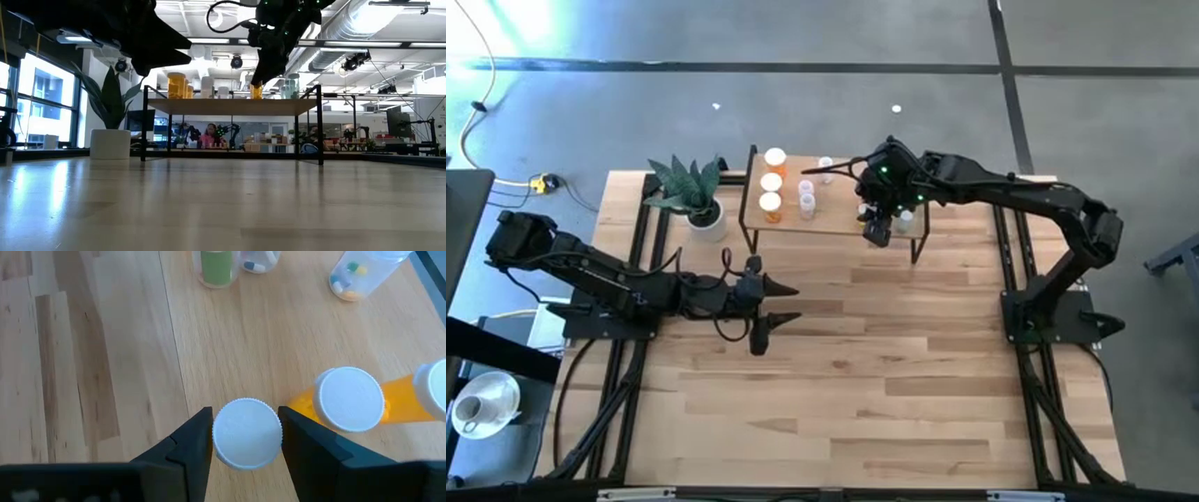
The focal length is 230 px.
### Straight-line distance, gripper fingertips to the orange medicine bottle at x=246, y=434 (millimeters)? Use a full sentence.
Measured from the fingertips, the orange medicine bottle at x=246, y=434 is 23 mm away.

